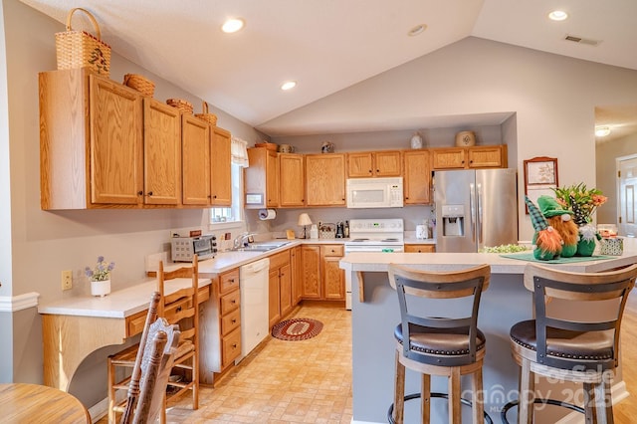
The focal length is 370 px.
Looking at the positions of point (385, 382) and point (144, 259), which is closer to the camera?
point (385, 382)

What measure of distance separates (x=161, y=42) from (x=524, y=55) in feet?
12.7

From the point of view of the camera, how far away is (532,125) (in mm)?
4234

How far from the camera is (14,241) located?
6.34ft

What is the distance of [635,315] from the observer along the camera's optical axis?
4.48 meters

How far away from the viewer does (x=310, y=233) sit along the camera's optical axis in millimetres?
5586

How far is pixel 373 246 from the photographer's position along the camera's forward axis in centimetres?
479

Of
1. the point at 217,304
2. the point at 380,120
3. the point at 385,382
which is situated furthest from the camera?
the point at 380,120

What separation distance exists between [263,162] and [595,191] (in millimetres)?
3582

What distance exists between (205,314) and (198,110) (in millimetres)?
2014

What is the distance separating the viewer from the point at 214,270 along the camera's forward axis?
283 centimetres

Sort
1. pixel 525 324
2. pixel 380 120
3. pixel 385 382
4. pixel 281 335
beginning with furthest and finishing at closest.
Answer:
pixel 380 120
pixel 281 335
pixel 385 382
pixel 525 324

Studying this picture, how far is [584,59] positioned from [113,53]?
466 cm

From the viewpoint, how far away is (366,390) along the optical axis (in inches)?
84.9

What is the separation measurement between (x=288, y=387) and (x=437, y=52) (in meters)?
4.03

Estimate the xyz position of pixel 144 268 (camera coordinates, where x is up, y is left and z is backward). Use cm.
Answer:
(-44, 137, -291)

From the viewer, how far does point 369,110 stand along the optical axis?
466cm

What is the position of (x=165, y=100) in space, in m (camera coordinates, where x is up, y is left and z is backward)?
(0.96, 1.32, -3.18)

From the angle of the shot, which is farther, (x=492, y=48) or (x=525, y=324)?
(x=492, y=48)

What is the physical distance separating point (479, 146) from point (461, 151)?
0.23 meters

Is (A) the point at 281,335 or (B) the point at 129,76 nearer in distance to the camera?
(B) the point at 129,76

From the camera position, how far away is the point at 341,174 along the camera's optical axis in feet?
17.1

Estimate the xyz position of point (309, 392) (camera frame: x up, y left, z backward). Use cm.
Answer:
(-132, 7, -269)
